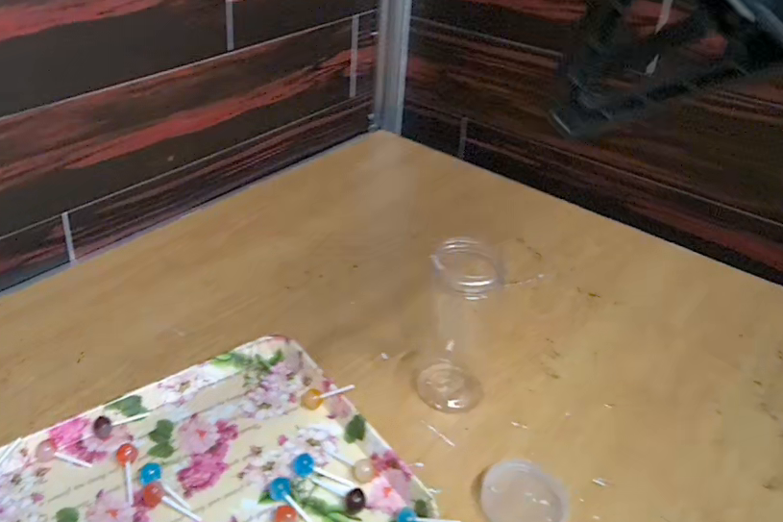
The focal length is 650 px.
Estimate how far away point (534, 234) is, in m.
0.708
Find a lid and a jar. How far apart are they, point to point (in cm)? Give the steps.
Lid: at (524, 497), depth ≈ 43.2 cm
Jar: at (466, 264), depth ≈ 46.2 cm
Gap across the image ≈ 14.7 cm
Depth gap = 46.2 - 43.2 = 3.0 cm
Total distance = sqrt(gap across the image^2 + depth gap^2) = sqrt(14.7^2 + 3.0^2) = 15.0 cm
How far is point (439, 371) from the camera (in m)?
0.520
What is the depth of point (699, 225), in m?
0.716
